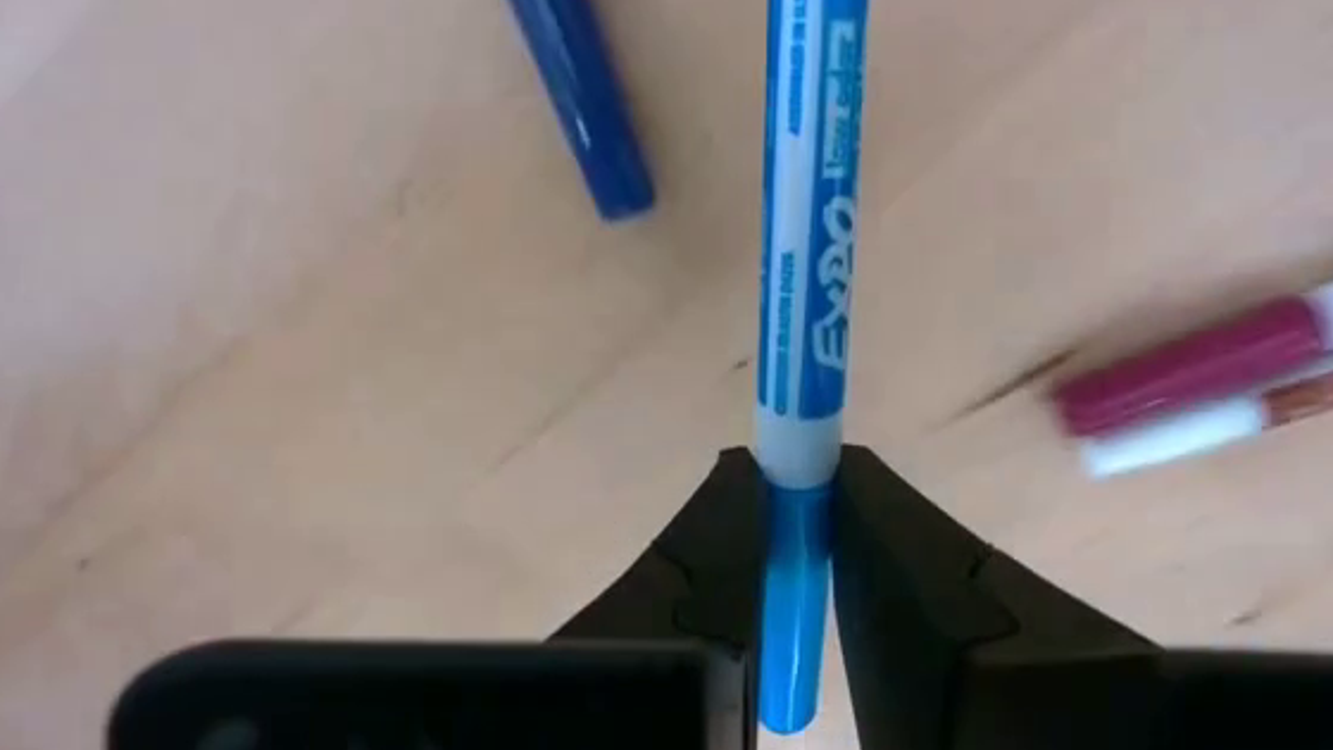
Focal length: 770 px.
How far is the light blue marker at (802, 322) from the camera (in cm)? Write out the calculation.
Actual size ≈ 1.0 cm
Endpoints: (759, 321), (847, 324)
Size in pixels = sqrt((847 - 759)^2 + (324 - 321)^2) = 88 px
Depth = focal length * actual size / size in pixels = 770 * 1.0 / 88 = 8.8 cm
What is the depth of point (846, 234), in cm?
8.7
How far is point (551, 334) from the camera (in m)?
0.137
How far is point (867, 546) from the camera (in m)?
0.075
